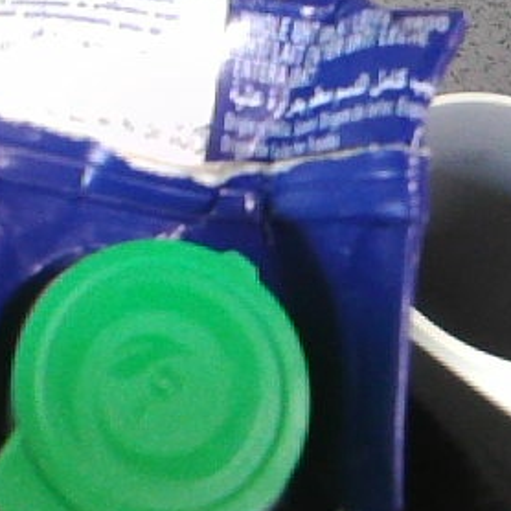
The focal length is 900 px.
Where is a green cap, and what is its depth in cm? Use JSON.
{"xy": [160, 392], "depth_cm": 8.6}
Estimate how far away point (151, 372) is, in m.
0.087
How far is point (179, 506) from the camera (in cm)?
8.3
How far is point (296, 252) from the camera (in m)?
0.098
